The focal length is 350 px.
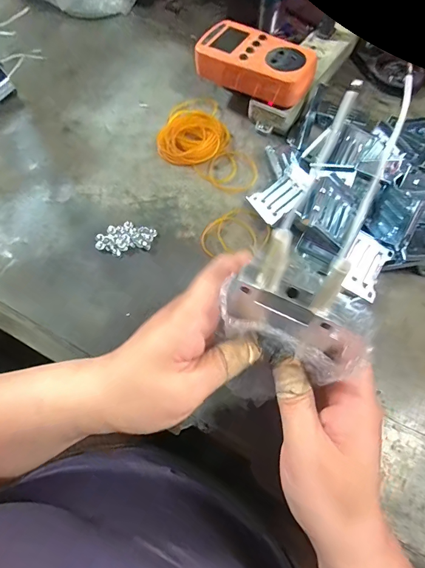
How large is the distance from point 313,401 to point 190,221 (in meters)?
0.22

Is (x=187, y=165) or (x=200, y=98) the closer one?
(x=187, y=165)

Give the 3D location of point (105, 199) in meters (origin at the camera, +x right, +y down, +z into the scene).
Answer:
(-0.113, -0.089, 0.366)

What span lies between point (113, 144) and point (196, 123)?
0.10 metres

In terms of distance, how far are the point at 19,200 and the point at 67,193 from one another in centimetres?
4.9

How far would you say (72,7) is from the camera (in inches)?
17.46

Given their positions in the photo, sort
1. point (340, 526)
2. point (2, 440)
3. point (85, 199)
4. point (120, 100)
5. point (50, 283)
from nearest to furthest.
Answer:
1. point (340, 526)
2. point (2, 440)
3. point (50, 283)
4. point (85, 199)
5. point (120, 100)

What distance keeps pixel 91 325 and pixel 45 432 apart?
0.12 meters

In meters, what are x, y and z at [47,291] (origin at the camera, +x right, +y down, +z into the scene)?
(-0.154, 0.007, 0.325)

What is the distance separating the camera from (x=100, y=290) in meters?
0.33

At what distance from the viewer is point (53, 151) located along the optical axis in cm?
38.8

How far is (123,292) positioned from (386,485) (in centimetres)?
27.3

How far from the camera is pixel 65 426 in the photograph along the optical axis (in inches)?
8.19

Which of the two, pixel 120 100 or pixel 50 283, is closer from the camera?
pixel 50 283

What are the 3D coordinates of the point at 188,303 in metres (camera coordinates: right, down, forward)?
(-0.014, 0.011, 0.196)

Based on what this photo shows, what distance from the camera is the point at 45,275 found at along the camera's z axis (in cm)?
33.0

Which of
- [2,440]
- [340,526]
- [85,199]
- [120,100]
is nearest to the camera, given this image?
[340,526]

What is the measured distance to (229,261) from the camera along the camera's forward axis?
0.20 meters

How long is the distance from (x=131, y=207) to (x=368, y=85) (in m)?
0.34

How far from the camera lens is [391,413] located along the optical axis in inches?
11.33

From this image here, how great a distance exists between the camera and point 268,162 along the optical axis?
0.38 m

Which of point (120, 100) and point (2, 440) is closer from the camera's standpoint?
point (2, 440)

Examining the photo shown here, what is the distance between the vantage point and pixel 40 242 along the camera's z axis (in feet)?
1.13
